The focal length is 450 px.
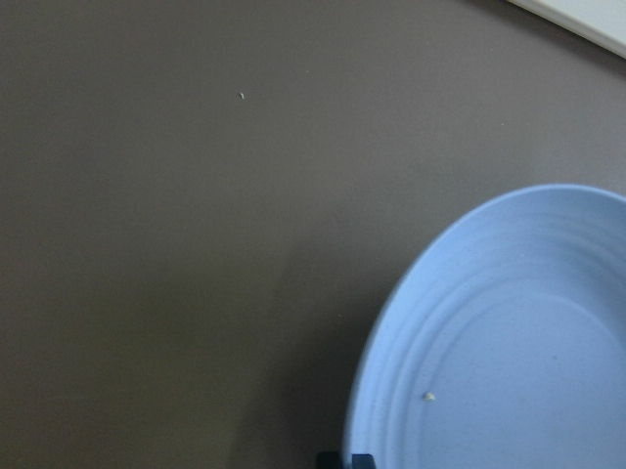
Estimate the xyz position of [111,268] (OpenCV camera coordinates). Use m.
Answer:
(-0.087, 0.013, 0.196)

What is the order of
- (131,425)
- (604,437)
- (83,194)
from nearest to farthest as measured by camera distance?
1. (131,425)
2. (83,194)
3. (604,437)

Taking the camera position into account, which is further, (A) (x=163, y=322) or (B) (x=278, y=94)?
(B) (x=278, y=94)

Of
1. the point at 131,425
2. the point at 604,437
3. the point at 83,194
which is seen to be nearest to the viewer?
the point at 131,425

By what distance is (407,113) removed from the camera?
26.0cm

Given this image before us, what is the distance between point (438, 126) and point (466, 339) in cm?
12.3

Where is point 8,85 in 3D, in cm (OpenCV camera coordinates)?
(-14.0, -7.0, 20.8)

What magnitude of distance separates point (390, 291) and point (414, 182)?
6.3cm

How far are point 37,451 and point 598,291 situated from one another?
260mm

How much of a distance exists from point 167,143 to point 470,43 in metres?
0.199

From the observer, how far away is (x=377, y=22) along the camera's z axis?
0.896 feet

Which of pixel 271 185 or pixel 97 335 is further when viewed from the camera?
pixel 271 185

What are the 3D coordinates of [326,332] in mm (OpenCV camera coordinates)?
(6, 44, 211)

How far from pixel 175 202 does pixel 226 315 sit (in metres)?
0.057

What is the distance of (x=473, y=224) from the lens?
195mm

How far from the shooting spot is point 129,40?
229 mm

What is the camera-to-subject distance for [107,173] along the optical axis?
8.17 inches

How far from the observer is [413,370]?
0.646ft

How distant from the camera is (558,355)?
22.6 cm

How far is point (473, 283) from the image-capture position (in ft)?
0.678

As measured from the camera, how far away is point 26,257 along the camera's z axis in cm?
18.9

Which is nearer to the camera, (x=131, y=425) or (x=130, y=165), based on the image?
(x=131, y=425)

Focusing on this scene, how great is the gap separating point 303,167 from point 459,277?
93mm
